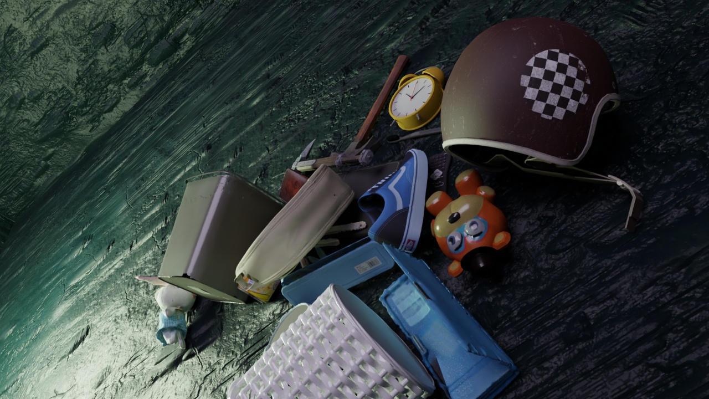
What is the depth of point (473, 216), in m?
0.679
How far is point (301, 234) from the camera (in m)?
0.842
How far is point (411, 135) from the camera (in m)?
0.978
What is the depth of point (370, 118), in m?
1.111
